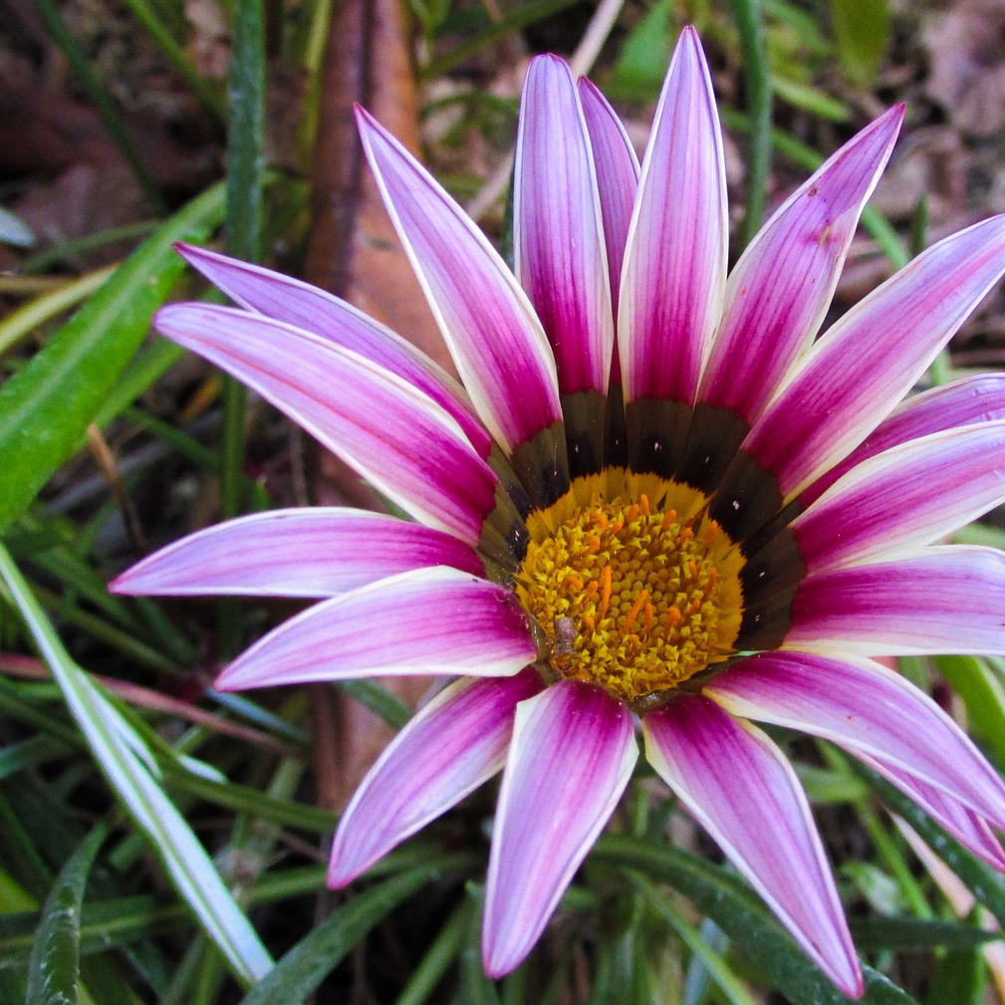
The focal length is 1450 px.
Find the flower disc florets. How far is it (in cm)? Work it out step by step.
Pixel: (629, 588)
Edges: (556, 504), (704, 667)
Size in pixels = sqrt((704 - 556)**2 + (667 - 504)**2) = 220 px
True size ~ 1.9 cm
Depth = focal length * true size / size in pixels = 1450 * 1.9 / 220 = 12.5 cm
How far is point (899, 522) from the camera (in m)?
0.105
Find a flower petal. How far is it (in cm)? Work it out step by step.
Pixel: (674, 239)
Edges: (640, 433), (693, 32)
Size in pixels = sqrt((693 - 640)**2 + (433 - 32)**2) = 404 px
True size ~ 3.0 cm
Depth = focal length * true size / size in pixels = 1450 * 3.0 / 404 = 10.8 cm
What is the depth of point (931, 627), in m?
0.099
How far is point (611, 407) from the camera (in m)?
0.124
